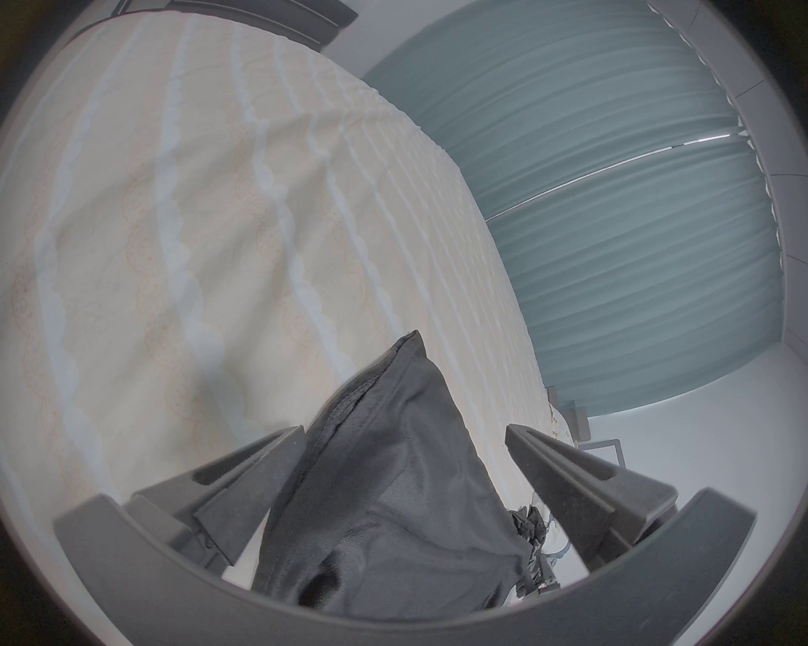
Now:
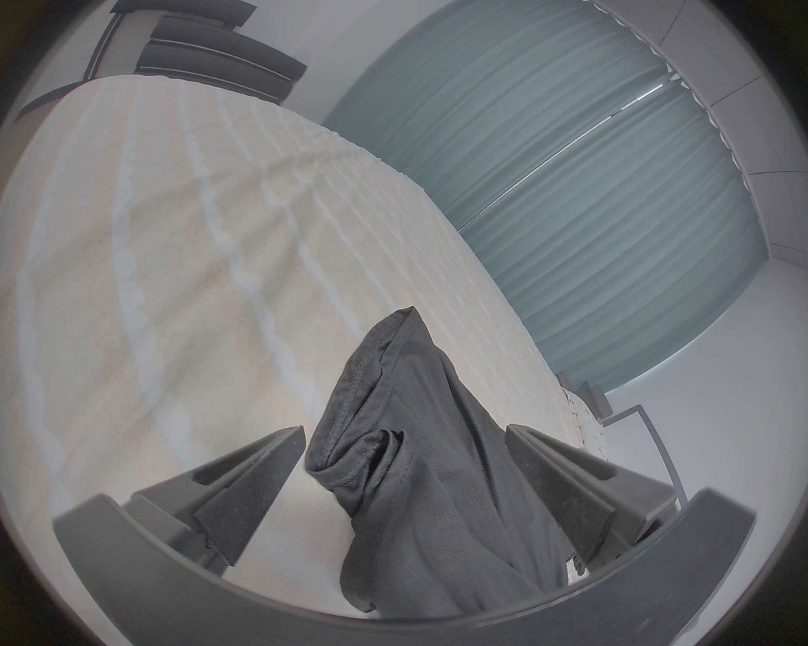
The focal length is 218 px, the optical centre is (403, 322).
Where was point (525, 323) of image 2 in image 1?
[530, 330]
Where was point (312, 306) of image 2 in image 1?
[298, 362]
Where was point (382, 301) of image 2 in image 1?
[391, 336]
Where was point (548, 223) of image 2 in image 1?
[580, 236]
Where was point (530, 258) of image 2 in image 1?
[553, 267]
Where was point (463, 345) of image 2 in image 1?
[469, 378]
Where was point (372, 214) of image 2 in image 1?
[399, 202]
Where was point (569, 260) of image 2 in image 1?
[591, 280]
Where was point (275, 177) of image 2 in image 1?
[278, 147]
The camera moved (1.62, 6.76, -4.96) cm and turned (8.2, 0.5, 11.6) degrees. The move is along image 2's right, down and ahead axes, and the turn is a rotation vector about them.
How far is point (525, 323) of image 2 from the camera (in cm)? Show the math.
In image 1: (530, 330)
Lens distortion: too large to triangulate
Depth ~ 144.5 cm
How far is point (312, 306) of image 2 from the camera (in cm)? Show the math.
In image 1: (298, 362)
Lens distortion: small
With the camera's turn undone = (298, 362) rotated by (-8.2, -0.5, -11.6) degrees = (305, 417)
Disparity in y = 417 - 306 = 111 px
Pixels from centre = 417 - 322 = 95 px
Depth = (focal length * move down - pixels from centre * move ahead) / disparity = (218 * 6.76 - 95 * (-4.96)) / 111 = (1473.68 - (-471.2)) / 111 = 1944.88 / 111 = 17.5 cm
